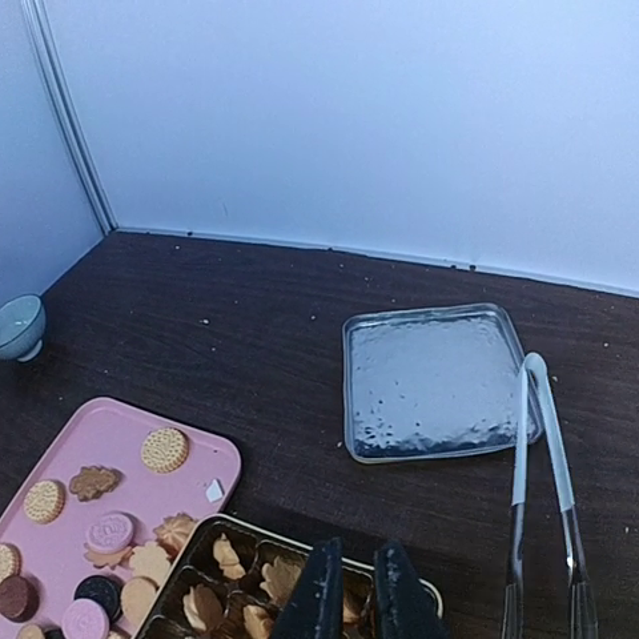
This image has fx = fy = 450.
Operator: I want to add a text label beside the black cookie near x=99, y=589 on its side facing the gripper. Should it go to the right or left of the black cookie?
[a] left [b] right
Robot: [b] right
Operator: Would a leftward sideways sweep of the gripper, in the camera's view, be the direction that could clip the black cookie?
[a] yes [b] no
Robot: [a] yes
